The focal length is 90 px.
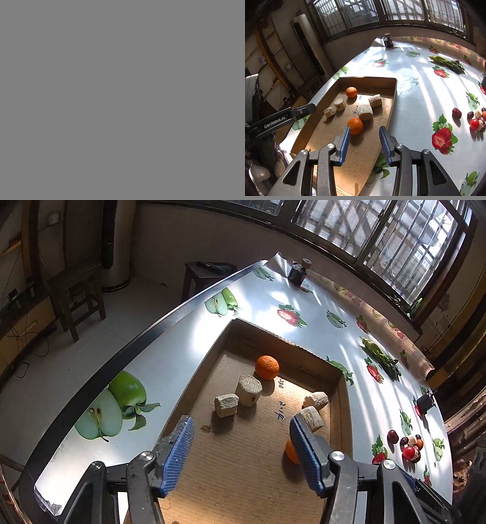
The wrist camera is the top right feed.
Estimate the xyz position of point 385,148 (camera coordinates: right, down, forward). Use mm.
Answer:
(21, 43, 80)

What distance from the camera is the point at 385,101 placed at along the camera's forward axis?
9.38 inches

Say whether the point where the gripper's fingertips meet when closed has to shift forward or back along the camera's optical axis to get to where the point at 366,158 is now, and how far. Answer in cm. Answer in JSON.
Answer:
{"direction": "forward", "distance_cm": 3.0}

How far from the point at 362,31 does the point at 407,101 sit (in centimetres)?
136.5

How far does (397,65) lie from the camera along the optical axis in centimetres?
33.9

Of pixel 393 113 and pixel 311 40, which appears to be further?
pixel 311 40

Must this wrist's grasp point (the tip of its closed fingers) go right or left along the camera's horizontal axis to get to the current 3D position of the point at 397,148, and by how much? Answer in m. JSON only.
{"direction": "right", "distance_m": 0.029}

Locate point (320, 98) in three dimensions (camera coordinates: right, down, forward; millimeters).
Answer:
(-162, -22, 312)

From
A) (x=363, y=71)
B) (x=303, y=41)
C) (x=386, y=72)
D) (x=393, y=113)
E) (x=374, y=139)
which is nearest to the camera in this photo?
(x=374, y=139)

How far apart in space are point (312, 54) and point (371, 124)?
1827 mm

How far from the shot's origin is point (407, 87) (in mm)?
249

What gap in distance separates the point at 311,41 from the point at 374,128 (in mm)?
1900

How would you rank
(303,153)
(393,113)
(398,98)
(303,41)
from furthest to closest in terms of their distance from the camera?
(303,41) → (398,98) → (393,113) → (303,153)

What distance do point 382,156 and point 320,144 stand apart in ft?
0.52

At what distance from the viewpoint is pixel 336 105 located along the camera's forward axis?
0.25m

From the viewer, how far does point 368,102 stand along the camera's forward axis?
249 millimetres

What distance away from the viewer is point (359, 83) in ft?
0.96

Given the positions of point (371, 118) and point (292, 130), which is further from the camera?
point (292, 130)

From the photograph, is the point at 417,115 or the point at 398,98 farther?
the point at 398,98

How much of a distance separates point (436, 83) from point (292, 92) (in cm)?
206.4

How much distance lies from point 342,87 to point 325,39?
1.95 metres

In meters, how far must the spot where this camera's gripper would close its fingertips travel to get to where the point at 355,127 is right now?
0.06

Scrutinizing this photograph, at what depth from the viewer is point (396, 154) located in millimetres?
70

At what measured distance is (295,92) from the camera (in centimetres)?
144.2

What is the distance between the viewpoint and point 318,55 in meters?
1.47

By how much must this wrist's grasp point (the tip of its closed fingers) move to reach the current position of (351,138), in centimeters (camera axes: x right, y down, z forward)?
(-3.0, 4.1, 6.6)

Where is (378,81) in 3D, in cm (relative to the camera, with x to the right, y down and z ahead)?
(4.2, -6.5, 25.9)
